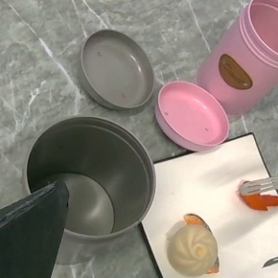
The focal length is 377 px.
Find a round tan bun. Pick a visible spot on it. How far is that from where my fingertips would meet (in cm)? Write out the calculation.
Where the fingertips would meet: at (173, 194), depth ≈ 14.9 cm
Round tan bun: at (192, 246), depth ≈ 42.5 cm
Forward = object depth - fingertip depth = 42.5 - 14.9 = 27.6 cm
Right of the fingertips ≈ 1.0 cm
Down from the fingertips ≈ 9.2 cm
Total distance = sqrt(forward^2 + right^2 + down^2) = sqrt(27.6^2 + 1.0^2 + 9.2^2) = 29.1 cm
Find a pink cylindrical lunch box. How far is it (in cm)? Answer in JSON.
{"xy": [262, 52], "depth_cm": 45.8}
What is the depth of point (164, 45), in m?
0.589
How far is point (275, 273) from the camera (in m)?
0.495
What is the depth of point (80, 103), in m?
0.492
